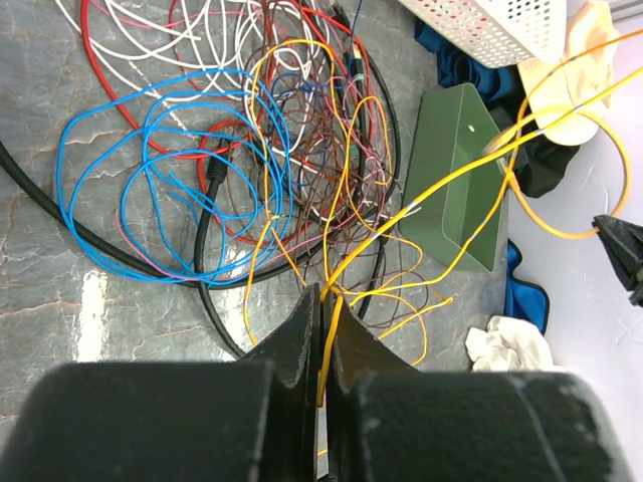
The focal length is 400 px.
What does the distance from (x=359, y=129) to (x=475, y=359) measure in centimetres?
45.3

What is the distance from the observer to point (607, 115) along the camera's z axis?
2.439 feet

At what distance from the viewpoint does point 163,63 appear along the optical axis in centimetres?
25.9

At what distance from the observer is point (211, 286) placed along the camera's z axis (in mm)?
281

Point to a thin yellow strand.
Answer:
(327, 241)

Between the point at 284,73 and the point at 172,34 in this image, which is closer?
the point at 172,34

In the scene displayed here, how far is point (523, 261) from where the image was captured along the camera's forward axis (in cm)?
82.1

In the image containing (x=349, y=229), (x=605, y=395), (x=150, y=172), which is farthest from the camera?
(x=605, y=395)

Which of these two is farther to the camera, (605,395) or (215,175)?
(605,395)

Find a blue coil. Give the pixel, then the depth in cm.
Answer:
(171, 191), 26.5 cm

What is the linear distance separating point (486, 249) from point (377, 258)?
9.06 inches

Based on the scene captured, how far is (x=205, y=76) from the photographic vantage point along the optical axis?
0.924 feet

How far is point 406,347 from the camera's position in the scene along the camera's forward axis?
0.504 m

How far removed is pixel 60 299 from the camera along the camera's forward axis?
21.8 cm

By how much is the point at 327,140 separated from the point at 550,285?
25.02 inches

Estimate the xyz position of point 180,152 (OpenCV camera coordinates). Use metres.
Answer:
(-0.098, -0.060, 0.262)

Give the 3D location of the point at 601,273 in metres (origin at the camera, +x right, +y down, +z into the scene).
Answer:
(0.515, 0.058, 0.733)

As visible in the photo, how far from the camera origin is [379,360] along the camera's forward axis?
0.078 meters

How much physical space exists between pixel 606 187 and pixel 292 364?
857 millimetres
